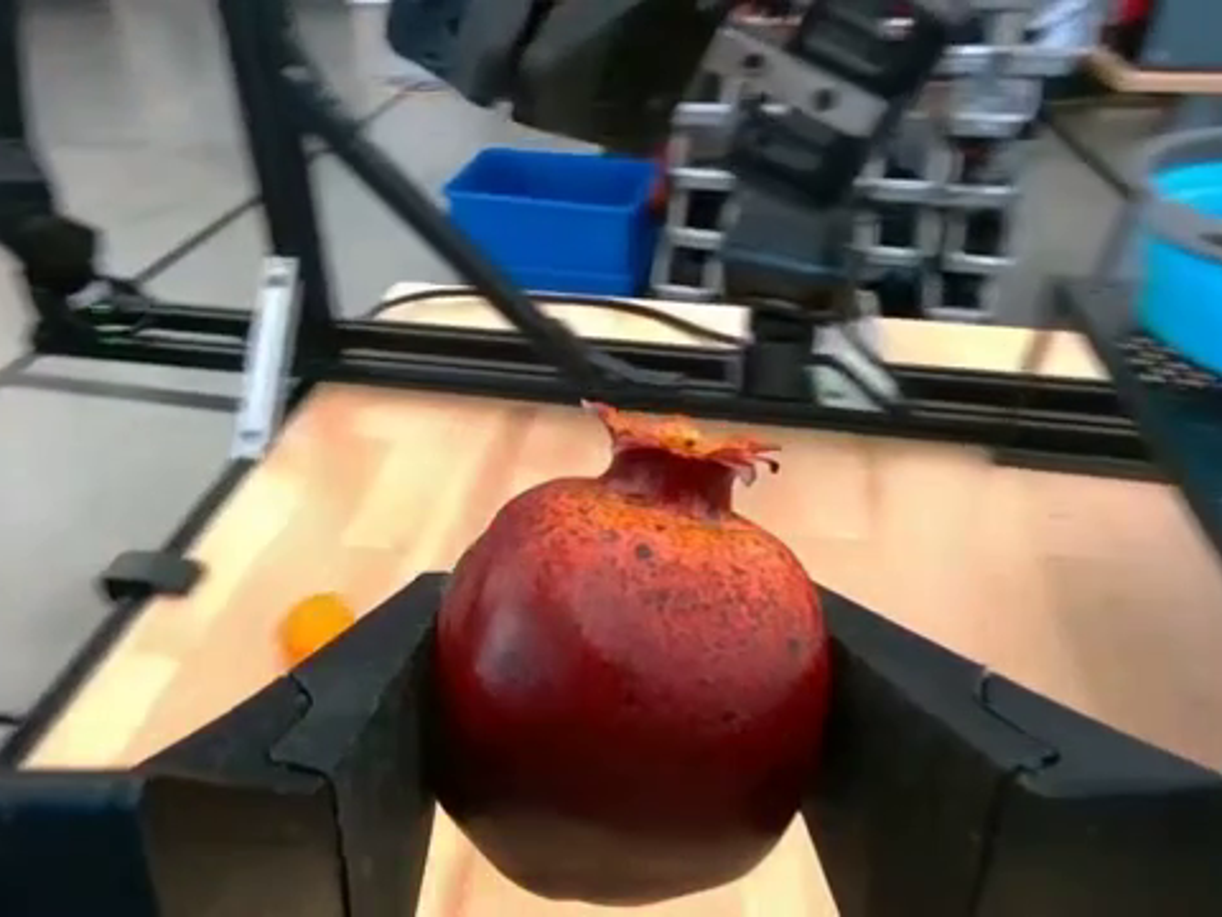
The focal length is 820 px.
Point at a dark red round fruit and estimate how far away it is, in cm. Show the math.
Pixel: (632, 638)
Edges: (436, 654), (826, 654)
Size in pixels = 826 - 436 = 390 px
Actual size ≈ 3.9 cm
Distance = focal length × actual size / size in pixels = 820 × 3.9 / 390 = 8.2 cm
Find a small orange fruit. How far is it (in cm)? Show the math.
Pixel: (316, 612)
Edges: (281, 645), (342, 602)
Size in pixels = √((342 - 281)² + (645 - 602)²) = 75 px
Actual size ≈ 3.8 cm
Distance = focal length × actual size / size in pixels = 820 × 3.8 / 75 = 41.5 cm
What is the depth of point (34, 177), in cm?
63.3
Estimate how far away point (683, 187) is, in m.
2.103
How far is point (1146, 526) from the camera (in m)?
0.503
